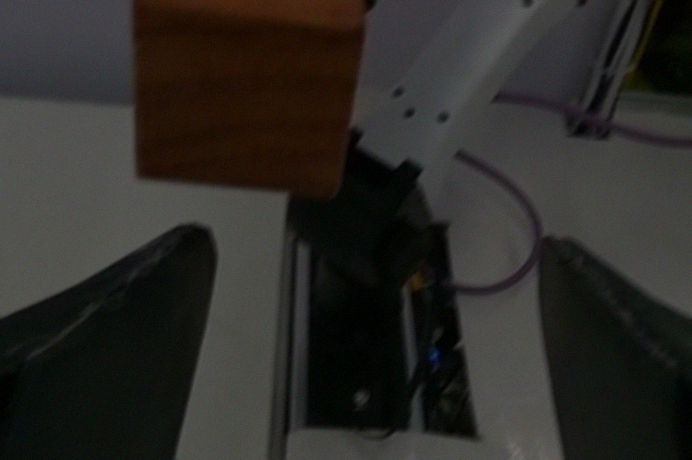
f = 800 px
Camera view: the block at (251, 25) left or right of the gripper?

left

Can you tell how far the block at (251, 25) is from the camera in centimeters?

10.5

